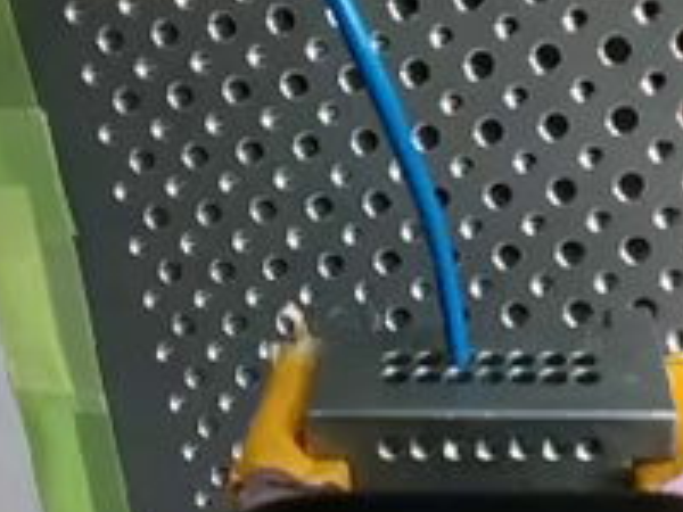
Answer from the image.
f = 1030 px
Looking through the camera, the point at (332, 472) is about four inches away.
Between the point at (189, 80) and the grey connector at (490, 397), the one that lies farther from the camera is the point at (189, 80).
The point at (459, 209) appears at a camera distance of twelve inches.
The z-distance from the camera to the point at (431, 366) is five inches.
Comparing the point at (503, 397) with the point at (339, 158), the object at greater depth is the point at (339, 158).
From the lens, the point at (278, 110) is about thirteen inches away.
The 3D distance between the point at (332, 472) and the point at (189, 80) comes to nine inches.
